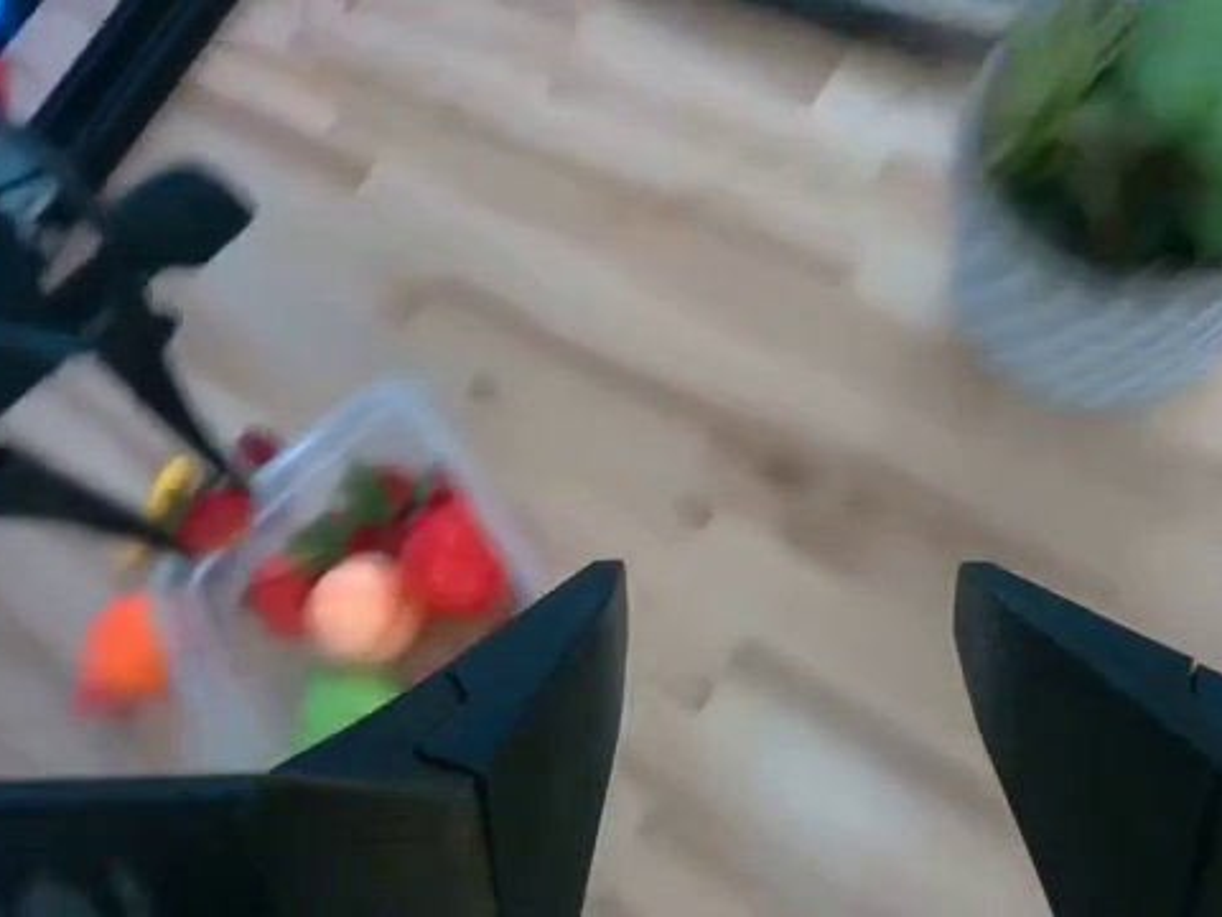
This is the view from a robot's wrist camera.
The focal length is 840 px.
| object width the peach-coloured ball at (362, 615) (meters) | 0.04 |
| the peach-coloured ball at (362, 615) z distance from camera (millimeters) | 389 |
